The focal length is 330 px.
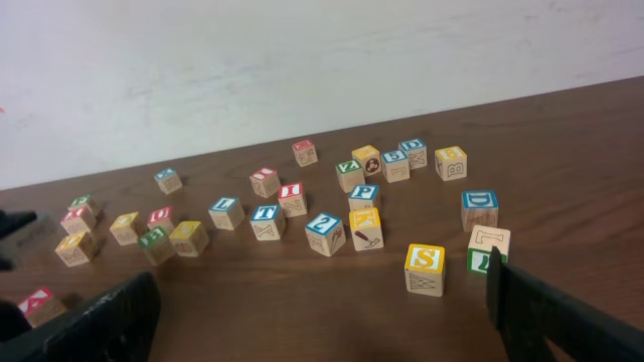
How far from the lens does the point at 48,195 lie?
2.156 feet

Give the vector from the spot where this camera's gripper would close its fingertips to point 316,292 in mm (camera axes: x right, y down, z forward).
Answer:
(-2, 70, 211)

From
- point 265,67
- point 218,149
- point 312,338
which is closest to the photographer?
point 312,338

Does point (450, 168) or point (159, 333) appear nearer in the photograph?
point (159, 333)

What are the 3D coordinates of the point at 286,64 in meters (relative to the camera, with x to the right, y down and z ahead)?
(-0.056, -0.199, 0.565)

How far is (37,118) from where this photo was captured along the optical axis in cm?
64.5

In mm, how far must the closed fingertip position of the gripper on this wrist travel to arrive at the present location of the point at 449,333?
198

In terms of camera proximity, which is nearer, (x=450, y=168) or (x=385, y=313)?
(x=385, y=313)

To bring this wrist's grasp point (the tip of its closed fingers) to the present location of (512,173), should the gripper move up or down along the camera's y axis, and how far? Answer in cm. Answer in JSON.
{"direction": "up", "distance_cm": 4.3}

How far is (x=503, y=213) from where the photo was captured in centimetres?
33.8

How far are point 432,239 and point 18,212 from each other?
347 millimetres

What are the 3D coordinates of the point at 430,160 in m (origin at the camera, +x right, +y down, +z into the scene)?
(0.156, -0.027, 0.456)

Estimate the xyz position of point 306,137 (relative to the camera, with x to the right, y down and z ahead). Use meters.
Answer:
(-0.024, -0.081, 0.624)

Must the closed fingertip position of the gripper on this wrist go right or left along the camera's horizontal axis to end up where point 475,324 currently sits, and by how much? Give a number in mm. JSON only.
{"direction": "right", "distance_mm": 120}

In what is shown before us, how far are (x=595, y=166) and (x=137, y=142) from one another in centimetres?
74.8

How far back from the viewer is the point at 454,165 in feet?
1.30

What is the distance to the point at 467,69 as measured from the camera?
1.812 ft

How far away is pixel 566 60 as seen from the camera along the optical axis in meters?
0.54

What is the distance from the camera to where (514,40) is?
524 millimetres

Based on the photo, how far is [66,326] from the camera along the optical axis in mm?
63

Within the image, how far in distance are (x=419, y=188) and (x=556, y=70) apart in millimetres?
364

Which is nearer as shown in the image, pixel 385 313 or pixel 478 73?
pixel 385 313

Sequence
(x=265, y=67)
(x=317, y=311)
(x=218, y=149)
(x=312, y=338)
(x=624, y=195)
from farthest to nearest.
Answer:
(x=218, y=149) → (x=265, y=67) → (x=624, y=195) → (x=317, y=311) → (x=312, y=338)

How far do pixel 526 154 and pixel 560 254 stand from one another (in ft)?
0.59

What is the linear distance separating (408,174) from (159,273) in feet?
1.07

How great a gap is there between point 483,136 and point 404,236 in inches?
9.55

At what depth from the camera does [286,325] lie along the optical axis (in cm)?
28.3
